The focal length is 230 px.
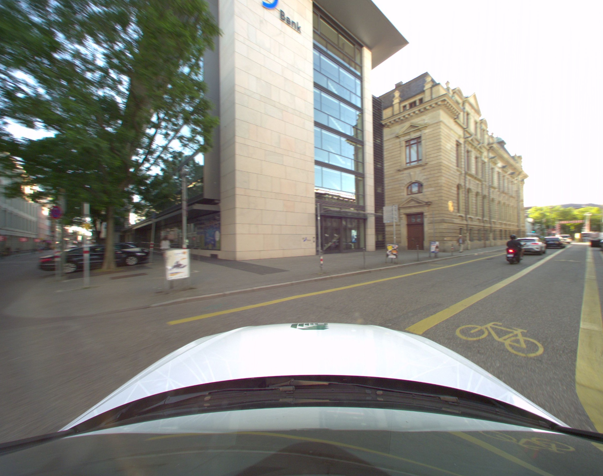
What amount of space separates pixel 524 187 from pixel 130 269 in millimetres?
69644

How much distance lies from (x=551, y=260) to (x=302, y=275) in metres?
15.8

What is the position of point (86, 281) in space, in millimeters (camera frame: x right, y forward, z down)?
(-8594, 9281, 1726)

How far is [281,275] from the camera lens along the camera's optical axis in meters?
9.17

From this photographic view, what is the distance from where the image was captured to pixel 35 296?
7109 millimetres

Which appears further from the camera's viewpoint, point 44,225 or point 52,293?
point 44,225

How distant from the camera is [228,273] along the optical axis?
31.3 ft

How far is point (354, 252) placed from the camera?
68.4ft

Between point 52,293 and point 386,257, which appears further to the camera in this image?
point 386,257

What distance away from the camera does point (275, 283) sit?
796cm

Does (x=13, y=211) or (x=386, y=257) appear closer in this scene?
(x=386, y=257)

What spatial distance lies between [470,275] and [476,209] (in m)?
25.6

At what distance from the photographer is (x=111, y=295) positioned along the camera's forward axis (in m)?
6.51

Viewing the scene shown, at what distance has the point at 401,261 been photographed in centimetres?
1400

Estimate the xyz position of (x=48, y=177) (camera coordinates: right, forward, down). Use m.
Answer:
(-10.53, 9.66, -2.50)

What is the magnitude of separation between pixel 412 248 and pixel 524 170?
42.0 metres

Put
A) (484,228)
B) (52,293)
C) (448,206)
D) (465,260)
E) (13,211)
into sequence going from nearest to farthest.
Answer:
(52,293), (465,260), (448,206), (484,228), (13,211)

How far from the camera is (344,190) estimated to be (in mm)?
21460

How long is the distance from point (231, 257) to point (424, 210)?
1966 cm

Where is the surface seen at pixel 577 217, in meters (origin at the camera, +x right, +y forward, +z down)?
(86.24, 69.07, -6.41)

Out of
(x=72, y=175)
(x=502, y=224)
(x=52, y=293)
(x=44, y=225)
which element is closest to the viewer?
(x=52, y=293)

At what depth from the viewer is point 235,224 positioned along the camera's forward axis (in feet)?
48.3

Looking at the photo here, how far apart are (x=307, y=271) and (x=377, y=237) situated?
1883cm
